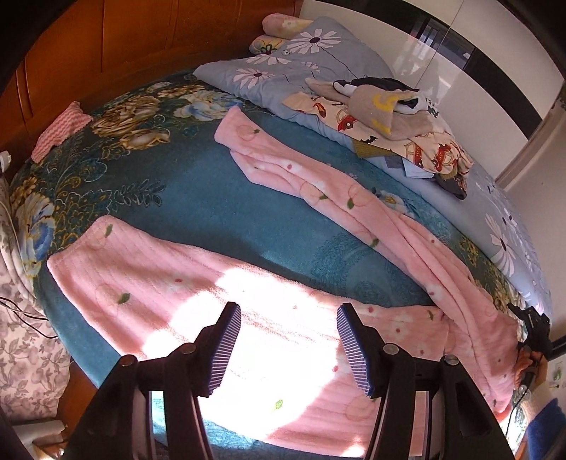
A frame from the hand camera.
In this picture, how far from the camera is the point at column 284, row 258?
About 29.3cm.
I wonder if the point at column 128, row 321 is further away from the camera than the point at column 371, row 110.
no
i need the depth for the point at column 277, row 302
It's roughly 23.8cm from the lens.
